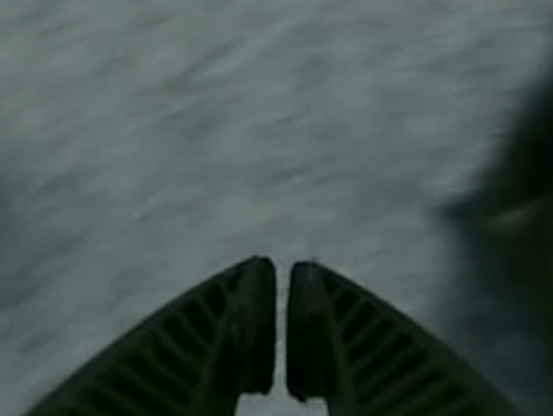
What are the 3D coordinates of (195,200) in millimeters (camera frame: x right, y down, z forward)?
(-23, -2, 247)

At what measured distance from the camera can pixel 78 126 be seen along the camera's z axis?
24.9 cm

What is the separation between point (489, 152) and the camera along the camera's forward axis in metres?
0.241

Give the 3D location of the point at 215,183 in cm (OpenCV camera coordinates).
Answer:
(-1.8, -0.7, 24.6)

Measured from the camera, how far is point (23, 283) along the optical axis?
249 millimetres

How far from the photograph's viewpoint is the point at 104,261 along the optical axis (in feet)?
0.814

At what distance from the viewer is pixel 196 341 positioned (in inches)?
4.37

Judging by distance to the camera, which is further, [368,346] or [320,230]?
[320,230]

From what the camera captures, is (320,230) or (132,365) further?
(320,230)

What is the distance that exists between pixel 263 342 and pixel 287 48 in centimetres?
13.9

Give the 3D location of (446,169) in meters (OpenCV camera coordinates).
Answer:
(0.050, -0.011, 0.241)

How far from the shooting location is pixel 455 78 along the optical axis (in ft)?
0.790

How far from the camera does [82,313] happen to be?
0.249m

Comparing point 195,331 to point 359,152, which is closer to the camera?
point 195,331

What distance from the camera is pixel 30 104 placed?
0.249 metres

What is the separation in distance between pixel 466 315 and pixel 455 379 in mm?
146

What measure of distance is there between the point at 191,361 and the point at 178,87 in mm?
150

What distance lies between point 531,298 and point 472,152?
0.149 feet

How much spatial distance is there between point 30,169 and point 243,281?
0.143 metres

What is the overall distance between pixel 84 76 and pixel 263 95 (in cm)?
5.2

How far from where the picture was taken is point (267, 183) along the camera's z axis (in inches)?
9.66
